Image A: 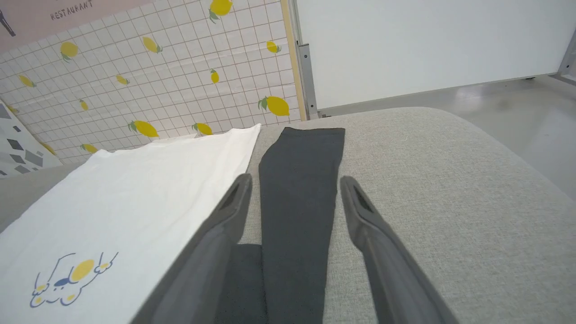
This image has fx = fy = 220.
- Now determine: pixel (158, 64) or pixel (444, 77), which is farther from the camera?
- Pixel (444, 77)
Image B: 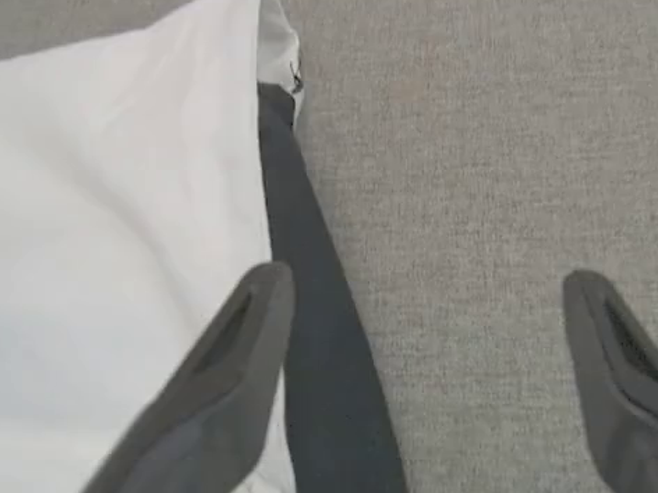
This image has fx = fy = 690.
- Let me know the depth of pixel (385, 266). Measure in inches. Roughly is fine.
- 8 inches
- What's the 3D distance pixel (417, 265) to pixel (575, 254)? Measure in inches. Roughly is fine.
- 2 inches
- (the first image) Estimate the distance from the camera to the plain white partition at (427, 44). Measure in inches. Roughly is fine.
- 32 inches
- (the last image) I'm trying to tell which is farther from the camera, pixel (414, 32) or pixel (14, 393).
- Pixel (414, 32)
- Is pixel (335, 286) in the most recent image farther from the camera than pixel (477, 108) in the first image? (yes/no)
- No
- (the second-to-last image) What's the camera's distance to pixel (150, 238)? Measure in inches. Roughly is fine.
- 9 inches
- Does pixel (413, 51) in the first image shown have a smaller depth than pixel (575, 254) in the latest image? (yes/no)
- No
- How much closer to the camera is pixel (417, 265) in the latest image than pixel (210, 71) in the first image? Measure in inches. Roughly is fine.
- 21 inches
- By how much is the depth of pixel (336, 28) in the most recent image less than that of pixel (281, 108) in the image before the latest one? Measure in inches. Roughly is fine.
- 22 inches
